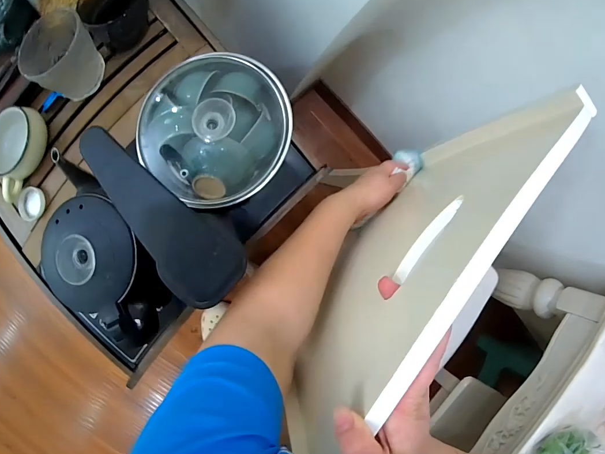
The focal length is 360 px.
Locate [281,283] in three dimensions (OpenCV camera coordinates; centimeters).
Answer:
(-1.7, 4.5, 28.5)

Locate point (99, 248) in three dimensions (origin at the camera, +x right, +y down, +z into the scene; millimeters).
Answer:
(-185, 12, 281)

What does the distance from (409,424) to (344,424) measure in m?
0.041

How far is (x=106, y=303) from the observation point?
0.931 feet

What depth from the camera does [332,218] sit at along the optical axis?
36.7 centimetres

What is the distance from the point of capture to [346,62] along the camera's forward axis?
86.7 centimetres

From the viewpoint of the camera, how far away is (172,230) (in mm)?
238

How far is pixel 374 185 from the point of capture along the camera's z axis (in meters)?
0.425

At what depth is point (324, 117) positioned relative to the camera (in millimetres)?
1122

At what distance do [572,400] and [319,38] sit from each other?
85.1cm

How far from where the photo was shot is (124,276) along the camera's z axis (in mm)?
290

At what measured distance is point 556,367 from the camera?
55.7 cm

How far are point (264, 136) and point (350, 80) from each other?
670 millimetres

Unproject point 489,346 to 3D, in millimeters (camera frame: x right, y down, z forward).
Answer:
(806, 520, 1330)

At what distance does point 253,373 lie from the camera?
21.7cm
